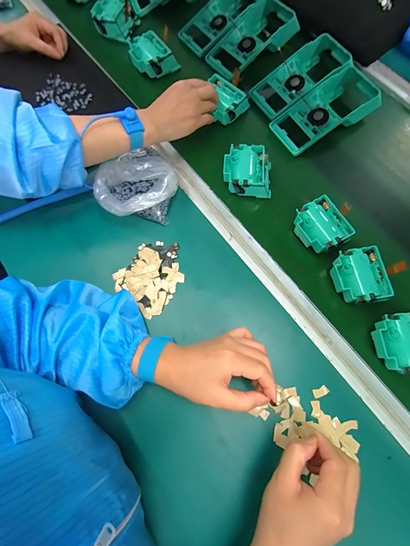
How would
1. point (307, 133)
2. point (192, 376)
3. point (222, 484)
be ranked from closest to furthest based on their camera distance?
point (192, 376) < point (222, 484) < point (307, 133)

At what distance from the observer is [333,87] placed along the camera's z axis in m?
0.507

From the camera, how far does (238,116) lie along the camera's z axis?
20.57 inches

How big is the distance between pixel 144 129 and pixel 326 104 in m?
0.347

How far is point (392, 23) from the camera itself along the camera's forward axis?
55.6 cm

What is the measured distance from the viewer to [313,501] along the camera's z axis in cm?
25.3

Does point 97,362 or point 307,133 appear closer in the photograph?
point 97,362

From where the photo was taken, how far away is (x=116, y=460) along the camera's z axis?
27.6 centimetres

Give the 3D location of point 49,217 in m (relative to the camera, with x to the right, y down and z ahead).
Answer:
(-0.261, -0.093, 0.466)

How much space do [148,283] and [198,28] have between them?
563mm

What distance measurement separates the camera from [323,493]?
254 millimetres

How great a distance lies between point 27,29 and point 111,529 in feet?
2.526

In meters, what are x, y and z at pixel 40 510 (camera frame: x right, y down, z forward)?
(-0.113, 0.164, 0.191)

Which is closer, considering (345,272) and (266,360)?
(266,360)

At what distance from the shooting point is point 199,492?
1.112 ft

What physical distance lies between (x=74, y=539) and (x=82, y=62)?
0.748 metres

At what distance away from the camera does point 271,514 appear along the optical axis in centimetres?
26.8

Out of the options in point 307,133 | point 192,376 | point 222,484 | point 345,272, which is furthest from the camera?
point 307,133

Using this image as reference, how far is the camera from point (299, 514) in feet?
0.828

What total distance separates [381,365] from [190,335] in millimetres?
270

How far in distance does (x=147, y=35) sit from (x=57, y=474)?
0.704 meters

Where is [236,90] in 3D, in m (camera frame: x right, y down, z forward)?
(0.056, -0.325, 0.494)

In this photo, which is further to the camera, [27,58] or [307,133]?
[27,58]
